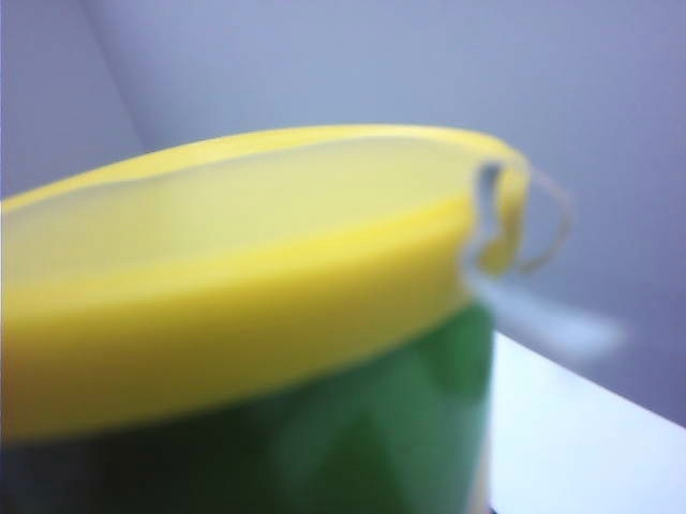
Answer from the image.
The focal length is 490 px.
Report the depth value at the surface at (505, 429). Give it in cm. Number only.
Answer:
28.8
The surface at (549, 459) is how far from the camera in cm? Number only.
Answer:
26.3
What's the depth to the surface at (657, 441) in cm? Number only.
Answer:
25.6
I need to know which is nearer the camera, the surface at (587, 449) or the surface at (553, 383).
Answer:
surface at (587, 449)
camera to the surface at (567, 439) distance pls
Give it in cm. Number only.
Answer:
27.2
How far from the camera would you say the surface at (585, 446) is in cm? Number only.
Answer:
26.5
